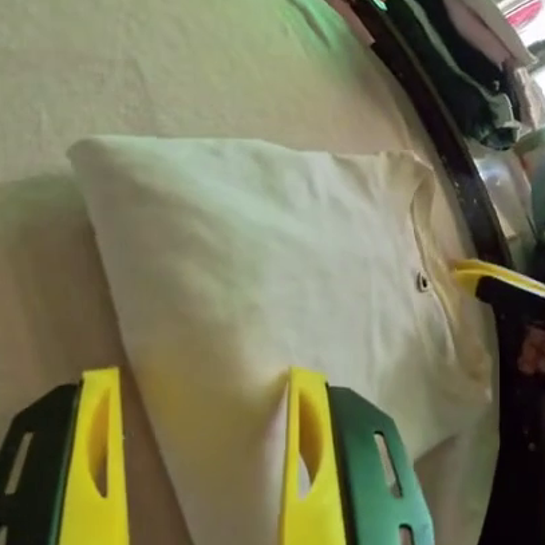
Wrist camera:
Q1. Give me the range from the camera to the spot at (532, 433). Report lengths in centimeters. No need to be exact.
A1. From the viewpoint of this photo, the spot at (532, 433) is 47 centimeters away.

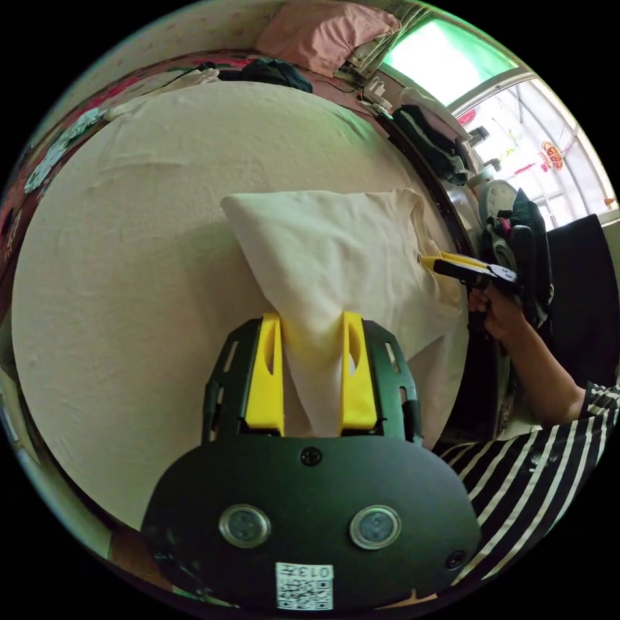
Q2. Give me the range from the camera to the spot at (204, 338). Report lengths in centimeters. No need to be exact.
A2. From the viewpoint of this photo, the spot at (204, 338) is 15 centimeters away.

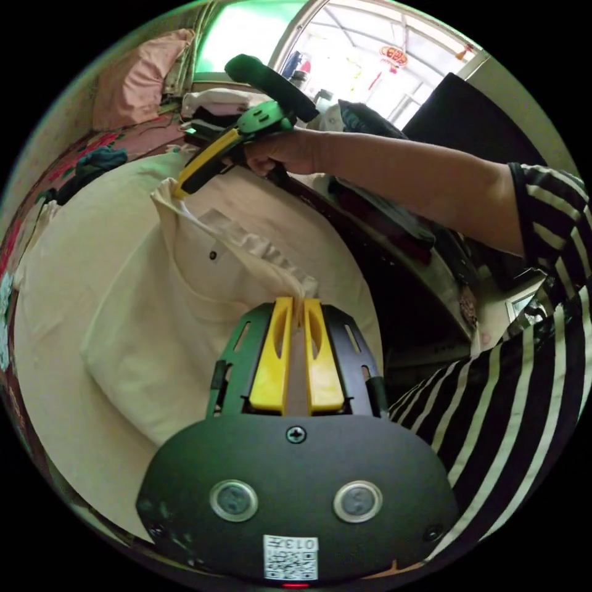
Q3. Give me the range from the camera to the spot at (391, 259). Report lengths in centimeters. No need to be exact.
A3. From the viewpoint of this photo, the spot at (391, 259) is 41 centimeters away.

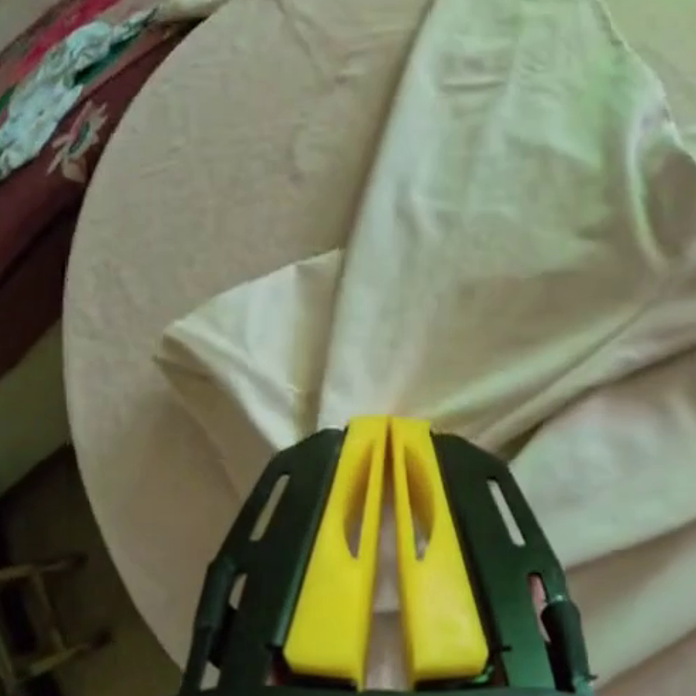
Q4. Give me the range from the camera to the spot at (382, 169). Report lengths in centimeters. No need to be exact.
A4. From the viewpoint of this photo, the spot at (382, 169) is 22 centimeters away.

